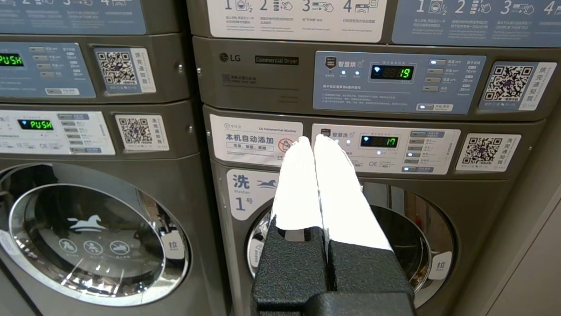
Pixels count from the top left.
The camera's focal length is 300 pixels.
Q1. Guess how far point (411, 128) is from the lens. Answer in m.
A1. Somewhere near 0.564 m.

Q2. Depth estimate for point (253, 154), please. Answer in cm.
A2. Roughly 63.9 cm.

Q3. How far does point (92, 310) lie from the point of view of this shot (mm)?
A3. Around 1006 mm.

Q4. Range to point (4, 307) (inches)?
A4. I'd say 42.3 in.

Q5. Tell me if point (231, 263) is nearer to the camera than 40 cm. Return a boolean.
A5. false

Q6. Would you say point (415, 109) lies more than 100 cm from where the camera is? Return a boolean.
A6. false

